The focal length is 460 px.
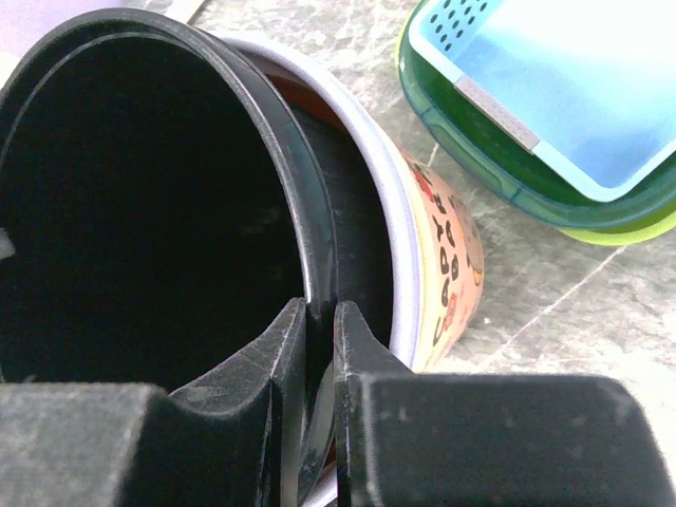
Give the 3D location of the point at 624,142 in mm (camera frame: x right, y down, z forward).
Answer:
(239, -93, 376)

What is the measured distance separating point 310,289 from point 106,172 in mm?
207

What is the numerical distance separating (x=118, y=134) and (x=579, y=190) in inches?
11.70

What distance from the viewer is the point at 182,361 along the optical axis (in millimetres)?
306

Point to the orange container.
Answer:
(446, 264)

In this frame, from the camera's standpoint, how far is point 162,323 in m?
0.314

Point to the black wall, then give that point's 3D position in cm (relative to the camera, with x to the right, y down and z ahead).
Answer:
(139, 201), at (-13.1, -3.4, 30.2)

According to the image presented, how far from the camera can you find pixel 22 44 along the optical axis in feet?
1.860

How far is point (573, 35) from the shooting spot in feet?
1.307

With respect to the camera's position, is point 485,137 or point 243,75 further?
point 485,137

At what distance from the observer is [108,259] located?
0.992 ft

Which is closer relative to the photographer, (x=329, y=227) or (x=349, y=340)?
(x=349, y=340)

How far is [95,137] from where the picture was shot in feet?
0.869

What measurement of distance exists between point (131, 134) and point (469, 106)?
0.833ft

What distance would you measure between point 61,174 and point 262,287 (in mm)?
147

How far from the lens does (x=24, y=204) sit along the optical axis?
26.8 centimetres

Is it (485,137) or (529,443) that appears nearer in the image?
(529,443)

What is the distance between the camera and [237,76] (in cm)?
15.5

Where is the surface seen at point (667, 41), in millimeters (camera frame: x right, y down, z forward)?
(269, -173, 367)
